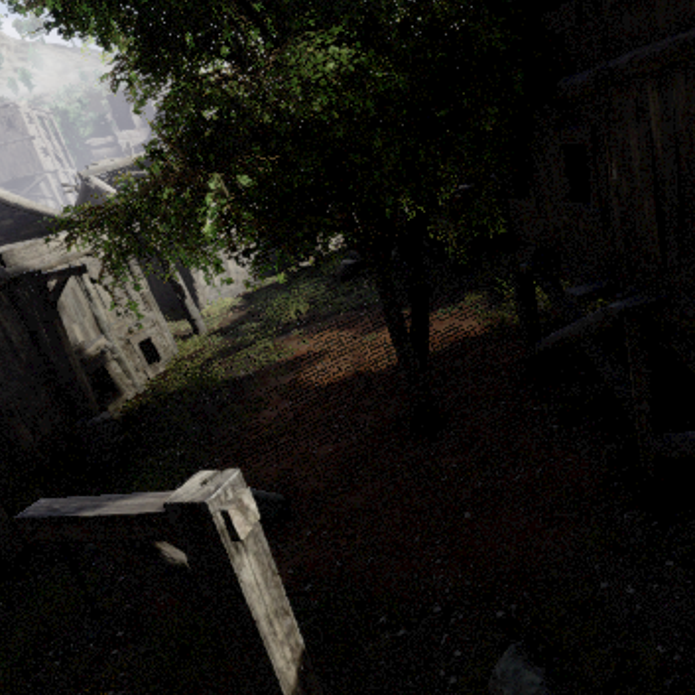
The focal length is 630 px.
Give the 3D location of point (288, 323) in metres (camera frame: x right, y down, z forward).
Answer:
(-1.90, -0.91, 22.34)

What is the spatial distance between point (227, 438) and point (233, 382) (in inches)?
134

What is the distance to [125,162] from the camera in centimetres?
2865

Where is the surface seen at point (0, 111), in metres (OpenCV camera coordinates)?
(-27.66, -19.47, 54.30)

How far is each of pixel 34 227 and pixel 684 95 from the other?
2020 cm

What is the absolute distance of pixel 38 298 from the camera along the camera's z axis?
14.8m

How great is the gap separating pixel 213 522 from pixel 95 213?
565cm

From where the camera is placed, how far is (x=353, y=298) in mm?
23022

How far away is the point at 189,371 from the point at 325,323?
4427 mm

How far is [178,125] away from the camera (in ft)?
22.0

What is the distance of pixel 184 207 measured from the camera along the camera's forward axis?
21.0 ft

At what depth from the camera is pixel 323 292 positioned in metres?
24.4

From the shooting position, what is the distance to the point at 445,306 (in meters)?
19.4

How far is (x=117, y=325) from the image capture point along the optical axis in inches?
784

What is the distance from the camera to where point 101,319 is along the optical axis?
19266mm

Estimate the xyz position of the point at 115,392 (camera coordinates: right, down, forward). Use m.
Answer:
(-6.52, 1.21, 19.32)
